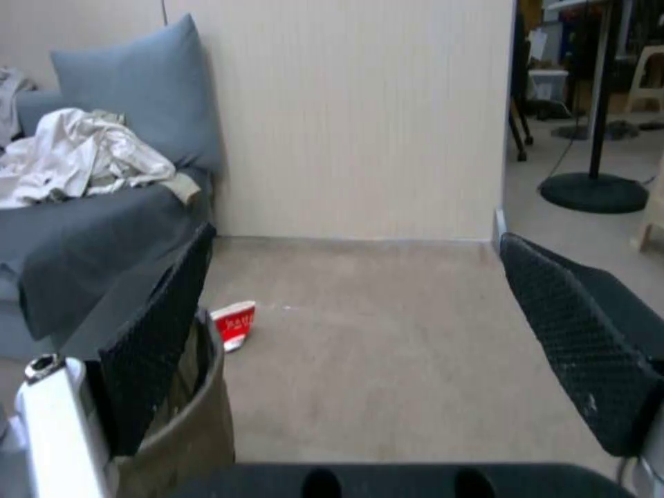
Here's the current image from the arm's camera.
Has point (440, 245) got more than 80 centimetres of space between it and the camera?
yes

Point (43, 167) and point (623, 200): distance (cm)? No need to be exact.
about 223 centimetres

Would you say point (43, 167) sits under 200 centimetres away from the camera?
yes

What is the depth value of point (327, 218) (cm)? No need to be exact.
about 142 centimetres

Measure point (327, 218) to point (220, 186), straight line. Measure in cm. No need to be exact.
about 50 centimetres

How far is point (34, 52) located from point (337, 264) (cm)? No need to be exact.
about 158 centimetres

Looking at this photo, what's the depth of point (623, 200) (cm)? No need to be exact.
about 141 centimetres

